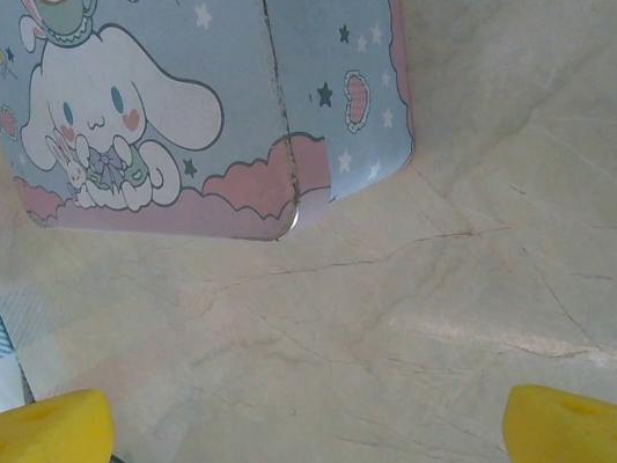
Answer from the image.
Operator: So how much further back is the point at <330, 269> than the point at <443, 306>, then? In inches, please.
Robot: 1.2 inches
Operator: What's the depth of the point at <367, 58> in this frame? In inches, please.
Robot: 5.4 inches
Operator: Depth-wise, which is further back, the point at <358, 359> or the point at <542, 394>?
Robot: the point at <358, 359>
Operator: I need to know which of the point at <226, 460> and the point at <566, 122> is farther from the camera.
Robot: the point at <226, 460>
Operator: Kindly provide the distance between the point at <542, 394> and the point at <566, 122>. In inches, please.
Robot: 3.5 inches
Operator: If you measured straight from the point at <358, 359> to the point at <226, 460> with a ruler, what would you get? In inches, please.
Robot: 7.2 inches
